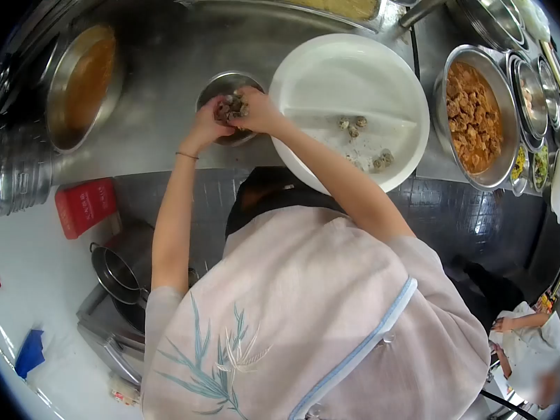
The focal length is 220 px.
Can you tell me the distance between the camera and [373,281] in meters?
0.17

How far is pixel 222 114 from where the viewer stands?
424mm

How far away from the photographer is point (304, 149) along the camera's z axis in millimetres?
322

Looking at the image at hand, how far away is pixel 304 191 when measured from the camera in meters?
0.50

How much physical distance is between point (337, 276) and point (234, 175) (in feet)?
3.94

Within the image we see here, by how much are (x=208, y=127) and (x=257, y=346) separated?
0.35 meters

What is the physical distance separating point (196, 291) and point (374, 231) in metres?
0.25

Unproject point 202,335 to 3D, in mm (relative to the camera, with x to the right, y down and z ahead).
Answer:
(-81, 128, 184)

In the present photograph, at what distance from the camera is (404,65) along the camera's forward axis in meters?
0.36

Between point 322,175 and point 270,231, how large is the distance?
0.12 m

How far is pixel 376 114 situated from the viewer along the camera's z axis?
44.7 centimetres

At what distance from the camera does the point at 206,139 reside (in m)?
0.35

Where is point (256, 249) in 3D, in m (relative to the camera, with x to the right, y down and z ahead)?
(-0.029, 0.050, 0.265)

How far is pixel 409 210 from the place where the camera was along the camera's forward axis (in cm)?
142.6

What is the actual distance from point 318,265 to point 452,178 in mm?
581

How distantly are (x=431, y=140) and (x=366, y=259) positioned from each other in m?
0.49

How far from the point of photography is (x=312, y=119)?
47.4 centimetres

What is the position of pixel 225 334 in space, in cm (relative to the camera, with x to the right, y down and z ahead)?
(-5.4, 12.2, 18.2)
